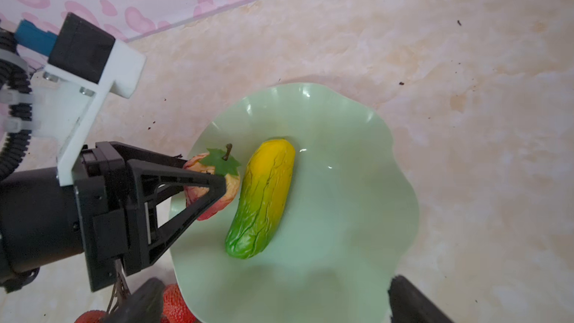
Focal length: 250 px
Operator: What three-part shift, in the hand's frame, reaches the pale mint-green wavy-rimmed bowl at <296, 297>? Give it in cm.
Robot: right by 2.2 centimetres / down by 12.2 centimetres / forward by 8.0 centimetres
Operator: What distance lies between the yellow-green mango-like fruit at <269, 169> and the tips of the gripper? Give it in cm.
Robot: approximately 15.8 centimetres
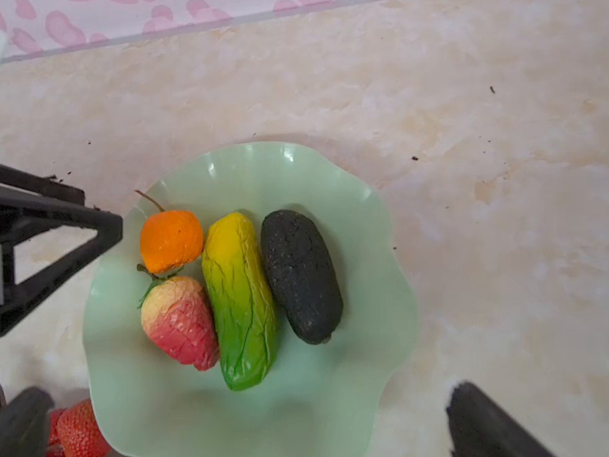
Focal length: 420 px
Operator: What three-part shift, in the hand's frame, reaches the pale mint-green wavy-rimmed bowl at <230, 442>? Give it in cm.
Robot: left by 0.7 centimetres / down by 17.1 centimetres / forward by 9.9 centimetres
